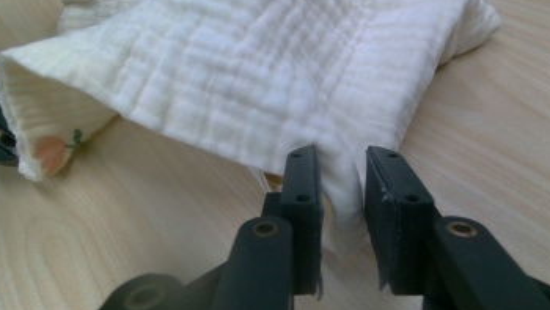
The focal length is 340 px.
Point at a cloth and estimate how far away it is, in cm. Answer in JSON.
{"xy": [263, 60], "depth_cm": 11.1}
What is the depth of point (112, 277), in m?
0.128
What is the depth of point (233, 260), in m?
0.061
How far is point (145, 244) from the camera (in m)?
0.133
